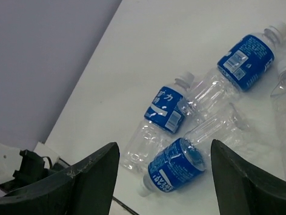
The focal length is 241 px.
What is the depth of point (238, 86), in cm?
36.7
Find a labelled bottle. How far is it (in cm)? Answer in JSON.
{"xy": [178, 166], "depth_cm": 34.5}
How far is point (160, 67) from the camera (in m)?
0.57
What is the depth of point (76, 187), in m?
0.08
